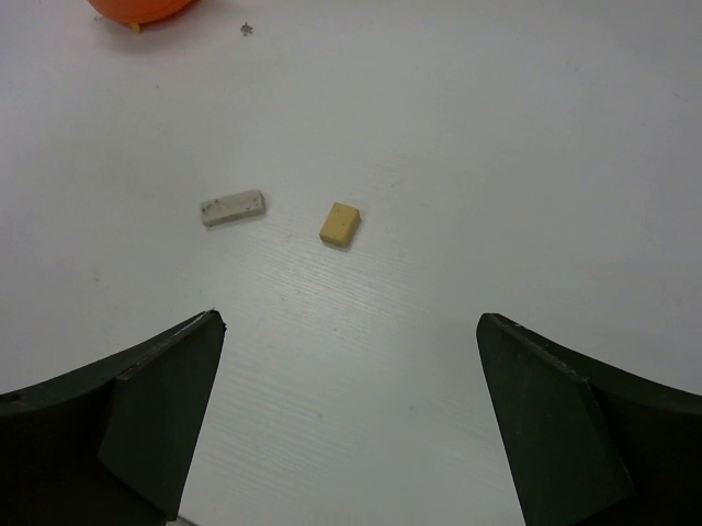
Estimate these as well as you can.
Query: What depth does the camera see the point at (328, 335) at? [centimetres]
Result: The camera is 31.9 cm from the point at (328, 335).
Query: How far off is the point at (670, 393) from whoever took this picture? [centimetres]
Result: I'd say 7.7 cm.
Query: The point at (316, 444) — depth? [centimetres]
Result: Roughly 28.9 cm.
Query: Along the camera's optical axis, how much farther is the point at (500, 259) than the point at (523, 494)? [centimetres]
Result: It's 21.9 cm farther away.
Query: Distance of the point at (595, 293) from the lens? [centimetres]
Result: I'd say 30.8 cm.
